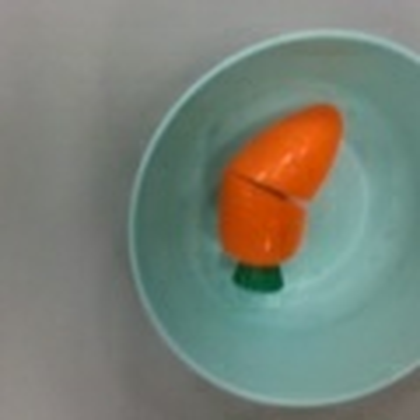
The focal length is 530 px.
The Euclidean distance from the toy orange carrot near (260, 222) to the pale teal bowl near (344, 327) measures 63 mm.
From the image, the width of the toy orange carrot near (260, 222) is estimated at 27 mm.
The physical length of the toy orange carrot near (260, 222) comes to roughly 69 mm.
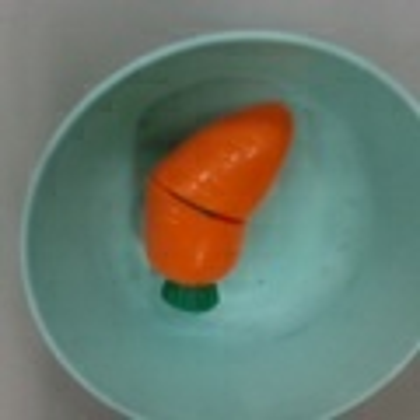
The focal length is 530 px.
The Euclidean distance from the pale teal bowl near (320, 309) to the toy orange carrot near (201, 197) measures 73 mm.
